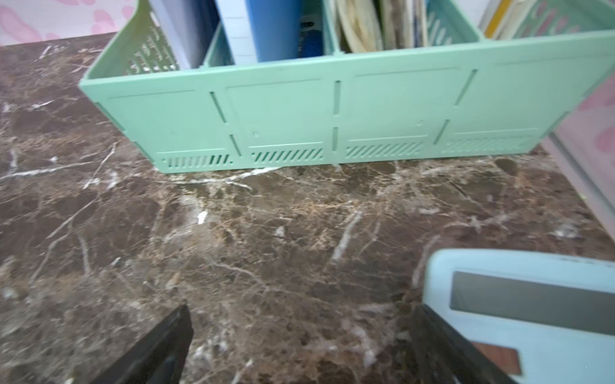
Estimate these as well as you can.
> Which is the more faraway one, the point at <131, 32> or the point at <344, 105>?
The point at <131, 32>, it's more distant.
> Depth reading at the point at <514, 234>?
17cm.
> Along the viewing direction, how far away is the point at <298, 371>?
About 13cm from the camera.
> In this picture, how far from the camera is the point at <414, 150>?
Its depth is about 19cm.
